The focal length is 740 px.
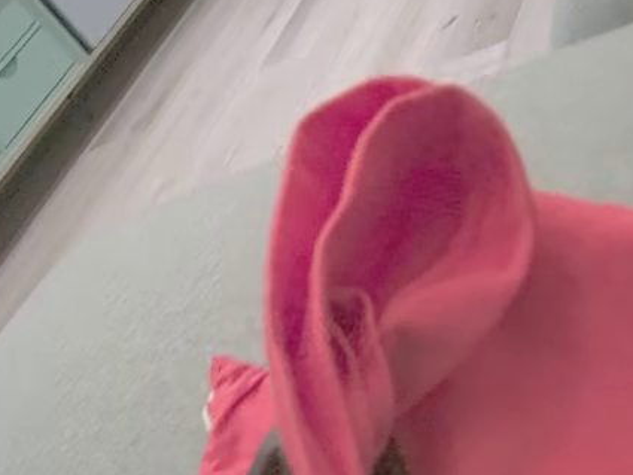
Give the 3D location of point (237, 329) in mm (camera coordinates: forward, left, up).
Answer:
(343, 37, -43)

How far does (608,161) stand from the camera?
10.74 inches

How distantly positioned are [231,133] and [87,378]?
1.33 metres

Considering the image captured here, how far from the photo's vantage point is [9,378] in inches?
19.34

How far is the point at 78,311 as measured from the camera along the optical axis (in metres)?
0.49

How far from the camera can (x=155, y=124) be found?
2.11m

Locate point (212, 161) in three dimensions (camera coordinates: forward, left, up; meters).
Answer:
(1.659, 0.226, 0.160)

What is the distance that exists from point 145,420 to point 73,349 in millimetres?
137

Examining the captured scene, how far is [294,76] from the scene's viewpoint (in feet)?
5.60

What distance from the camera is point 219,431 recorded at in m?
0.25

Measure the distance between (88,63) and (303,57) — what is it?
3.143 ft

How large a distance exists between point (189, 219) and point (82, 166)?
1.86m

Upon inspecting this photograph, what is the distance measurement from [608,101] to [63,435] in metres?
0.30

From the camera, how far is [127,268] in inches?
19.47

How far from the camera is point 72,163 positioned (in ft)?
7.71

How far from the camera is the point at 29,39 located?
2284mm

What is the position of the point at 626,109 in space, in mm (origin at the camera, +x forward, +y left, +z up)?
(293, -118, 48)

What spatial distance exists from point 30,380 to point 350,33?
134.1 centimetres
